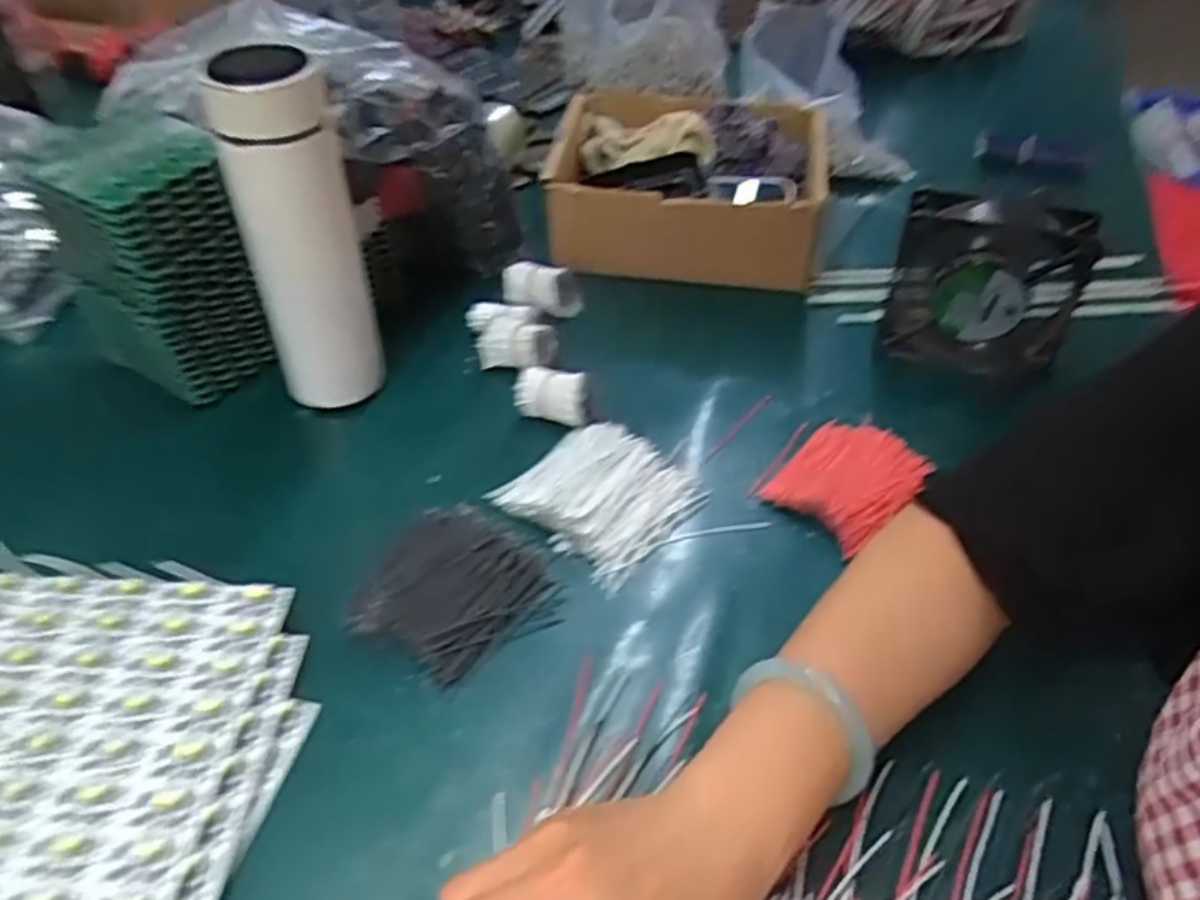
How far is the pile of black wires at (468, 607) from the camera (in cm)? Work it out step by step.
Opposite edges: (407, 523), (555, 624)
Actual span: about 10.0 cm
Span in pixels = sqrt((555 - 407)^2 + (624 - 523)^2) = 179 px
Focal length: about 850 px
Distance from the camera = focal length * actual span / span in pixels = 850 * 10.0 / 179 = 47.5 cm
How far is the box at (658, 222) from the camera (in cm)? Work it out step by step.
Opposite edges: (541, 174), (828, 199)
Actual span: about 24.5 cm
Span in pixels = sqrt((828 - 541)^2 + (199 - 174)^2) = 288 px
Distance from the camera = focal length * actual span / span in pixels = 850 * 24.5 / 288 = 72.3 cm
